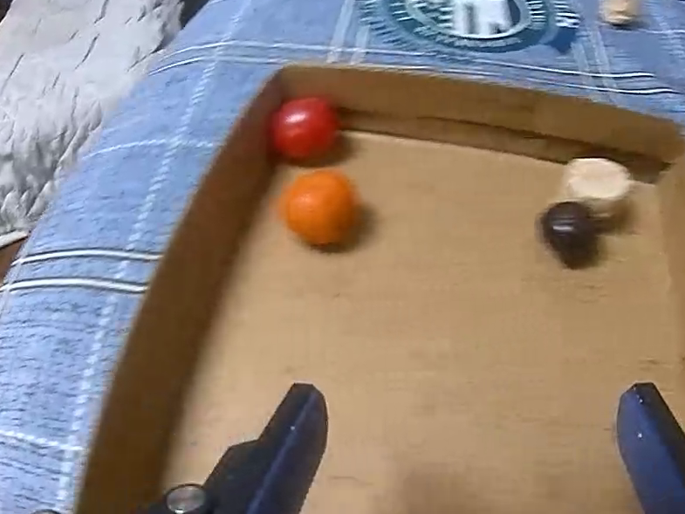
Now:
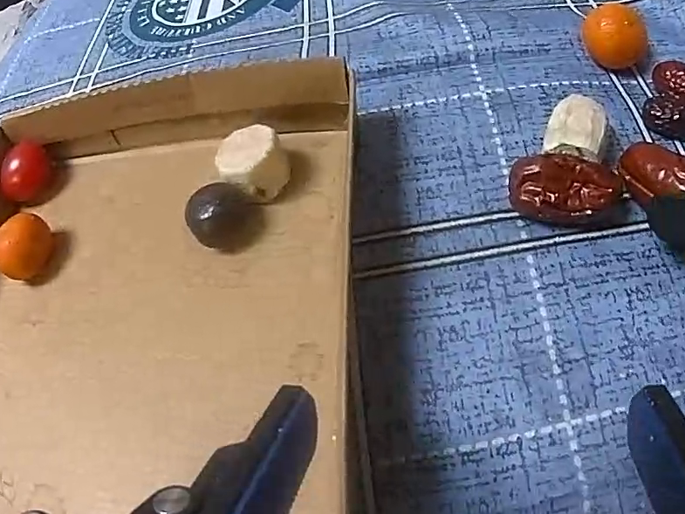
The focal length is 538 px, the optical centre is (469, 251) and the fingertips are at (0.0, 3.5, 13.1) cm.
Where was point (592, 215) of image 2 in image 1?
out of view
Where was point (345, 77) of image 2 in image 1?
[682, 142]
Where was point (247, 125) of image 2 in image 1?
[587, 156]
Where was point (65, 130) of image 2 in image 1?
[373, 100]
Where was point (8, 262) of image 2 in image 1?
[310, 220]
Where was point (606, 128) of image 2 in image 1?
out of view
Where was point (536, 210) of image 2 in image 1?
out of view
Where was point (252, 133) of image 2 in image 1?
[600, 166]
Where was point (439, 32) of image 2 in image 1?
out of view
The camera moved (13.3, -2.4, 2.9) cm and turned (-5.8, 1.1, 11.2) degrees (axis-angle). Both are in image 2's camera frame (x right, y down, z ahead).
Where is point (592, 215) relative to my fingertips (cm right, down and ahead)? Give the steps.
Match in image 1: out of view, so can't triangulate
Depth by eye ≈ 20.3 cm
Right of the camera ≈ 4.8 cm
Down from the camera ≈ -1.4 cm
From the fingertips = (right, down, depth) − fingertips = (4.8, -1.4, 20.3) − (0.0, 3.5, 13.1) = (4.8, -4.9, 7.2) cm
Would closing now pinch that exact spot? no
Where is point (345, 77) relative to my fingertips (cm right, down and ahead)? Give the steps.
Match in image 1: (682, 142)
Lens distortion: too large to triangulate
Depth by eye ≈ 20.6 cm
Right of the camera ≈ -5.0 cm
Down from the camera ≈ -7.1 cm
From the fingertips = (right, down, depth) − fingertips = (-5.0, -7.1, 20.6) − (0.0, 3.5, 13.1) = (-5.0, -10.6, 7.5) cm
Would closing now pinch that exact spot? no
